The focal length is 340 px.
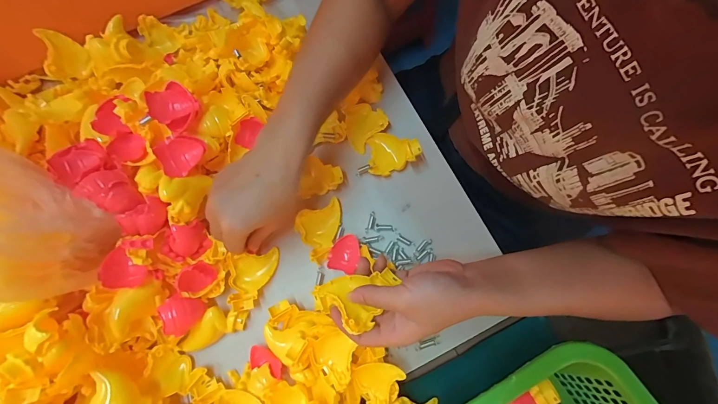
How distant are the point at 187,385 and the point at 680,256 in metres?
0.46

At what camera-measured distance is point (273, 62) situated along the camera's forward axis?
444 mm

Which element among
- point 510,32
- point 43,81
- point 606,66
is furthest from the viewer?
point 43,81

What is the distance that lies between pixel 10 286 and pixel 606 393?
512 millimetres

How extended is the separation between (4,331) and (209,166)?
0.23 meters

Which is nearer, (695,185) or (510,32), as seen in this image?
(695,185)

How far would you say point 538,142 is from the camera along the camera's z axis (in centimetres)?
29.8

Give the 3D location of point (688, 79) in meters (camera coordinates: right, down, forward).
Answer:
(0.190, -0.071, 0.196)

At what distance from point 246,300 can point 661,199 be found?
384mm

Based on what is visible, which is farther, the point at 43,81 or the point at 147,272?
the point at 43,81

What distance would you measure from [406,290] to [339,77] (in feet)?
0.72

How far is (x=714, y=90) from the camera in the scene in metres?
0.19

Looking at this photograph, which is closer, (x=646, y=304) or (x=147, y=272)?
(x=646, y=304)

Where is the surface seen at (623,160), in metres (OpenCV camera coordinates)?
(0.190, -0.029, 0.243)

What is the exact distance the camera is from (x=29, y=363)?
0.28m

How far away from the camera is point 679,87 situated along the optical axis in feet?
0.66

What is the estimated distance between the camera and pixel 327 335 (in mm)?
356

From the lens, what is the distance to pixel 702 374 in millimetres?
705

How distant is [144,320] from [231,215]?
0.17 metres

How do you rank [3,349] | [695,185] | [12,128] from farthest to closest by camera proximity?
[12,128] → [3,349] → [695,185]

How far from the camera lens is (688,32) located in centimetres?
18.9

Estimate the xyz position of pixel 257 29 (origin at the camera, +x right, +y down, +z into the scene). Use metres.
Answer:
(-0.128, -0.217, 0.429)

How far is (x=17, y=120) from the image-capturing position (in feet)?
1.27
